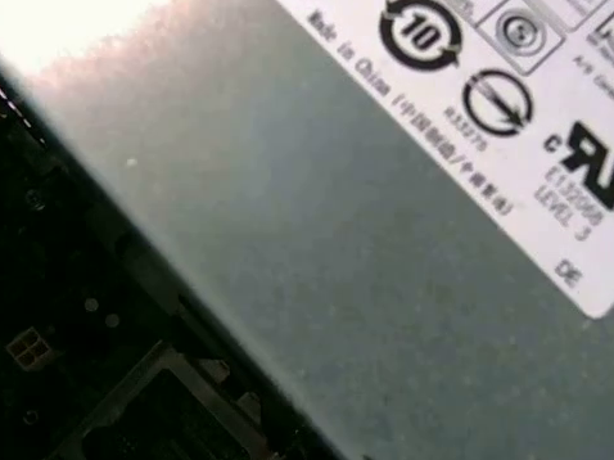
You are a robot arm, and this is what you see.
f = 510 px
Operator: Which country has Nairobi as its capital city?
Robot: Nairobi is the capital of Kenya.
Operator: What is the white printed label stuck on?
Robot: The large grey metal box
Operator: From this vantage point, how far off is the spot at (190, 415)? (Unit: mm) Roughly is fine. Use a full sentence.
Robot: The camera sees the spot at (190, 415) at a depth of 164 mm.
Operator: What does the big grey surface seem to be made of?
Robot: It seems to be made of sheet metal.
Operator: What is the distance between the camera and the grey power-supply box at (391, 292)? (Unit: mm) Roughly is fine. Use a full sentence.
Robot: The estimated depth of the grey power-supply box at (391, 292) from the camera is 36 mm.
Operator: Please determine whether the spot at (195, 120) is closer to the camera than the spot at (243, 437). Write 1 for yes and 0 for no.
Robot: 1
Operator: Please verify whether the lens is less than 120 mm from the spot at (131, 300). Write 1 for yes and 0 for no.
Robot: 0
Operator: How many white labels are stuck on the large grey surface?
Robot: There is one white label.
